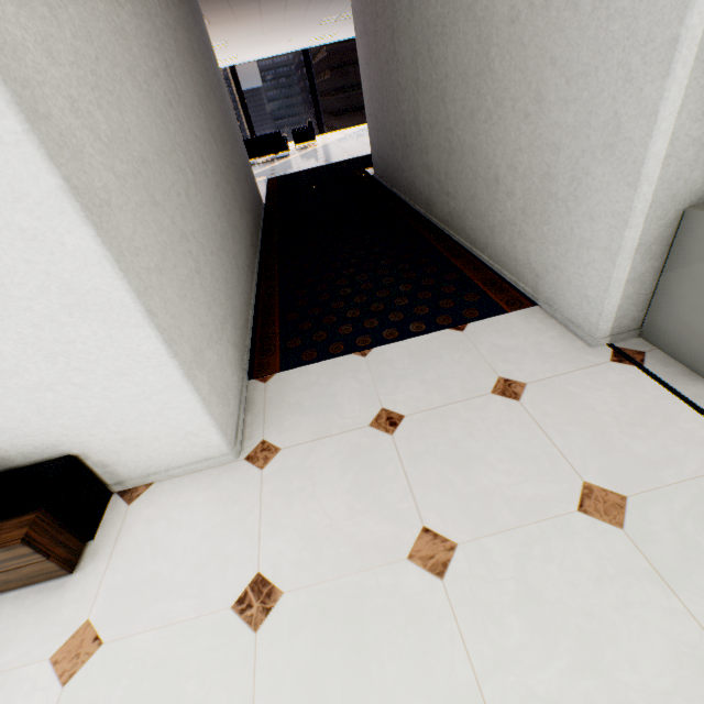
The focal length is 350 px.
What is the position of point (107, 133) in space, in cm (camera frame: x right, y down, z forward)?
(-106, -95, 152)

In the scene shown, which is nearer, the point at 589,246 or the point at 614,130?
the point at 614,130

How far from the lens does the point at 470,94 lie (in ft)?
9.49

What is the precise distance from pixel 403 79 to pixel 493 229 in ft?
8.53

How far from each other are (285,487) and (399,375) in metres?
1.01

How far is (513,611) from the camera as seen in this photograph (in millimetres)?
1269

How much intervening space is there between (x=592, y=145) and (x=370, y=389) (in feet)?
5.98

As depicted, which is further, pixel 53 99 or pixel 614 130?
pixel 614 130

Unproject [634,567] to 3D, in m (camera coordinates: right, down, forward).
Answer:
(1.05, 0.80, 1.30)

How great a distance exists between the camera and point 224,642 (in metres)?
1.35

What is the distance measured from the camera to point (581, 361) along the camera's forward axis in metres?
2.16

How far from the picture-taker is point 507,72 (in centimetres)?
237

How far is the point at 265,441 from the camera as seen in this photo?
6.96 ft

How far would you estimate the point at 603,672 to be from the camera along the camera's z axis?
3.63 feet

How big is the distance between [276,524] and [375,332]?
62.1 inches

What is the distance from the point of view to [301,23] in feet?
29.4

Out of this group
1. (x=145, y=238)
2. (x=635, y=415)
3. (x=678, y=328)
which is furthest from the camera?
(x=678, y=328)

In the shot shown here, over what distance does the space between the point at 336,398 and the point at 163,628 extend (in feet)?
4.48

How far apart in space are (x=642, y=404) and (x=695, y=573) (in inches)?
32.9

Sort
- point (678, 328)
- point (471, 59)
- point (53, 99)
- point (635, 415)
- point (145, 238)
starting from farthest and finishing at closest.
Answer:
point (471, 59) → point (678, 328) → point (635, 415) → point (145, 238) → point (53, 99)

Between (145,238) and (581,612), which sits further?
(145,238)

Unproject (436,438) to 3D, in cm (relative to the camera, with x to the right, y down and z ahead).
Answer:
(46, 47, 191)

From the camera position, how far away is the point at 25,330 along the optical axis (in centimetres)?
142
